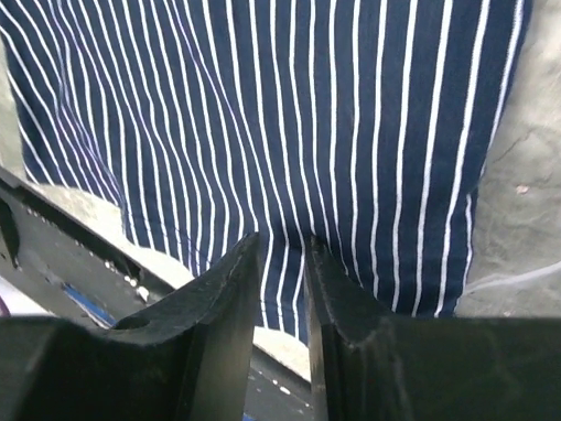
The range from the camera to the spot at pixel column 173, row 273 is nine inches.
Of the spot at pixel column 431, row 63 and the spot at pixel column 151, row 169, the one in front from the camera's view is the spot at pixel column 431, row 63.
Measured point to point, the spot at pixel column 74, row 64 and the spot at pixel column 431, row 63 are five inches apart.
In camera coordinates, the spot at pixel column 74, row 64 has a depth of six inches.
In camera coordinates, the spot at pixel column 324, row 226 has a depth of six inches.
Looking through the camera, the spot at pixel column 528, row 288 is about five inches away.
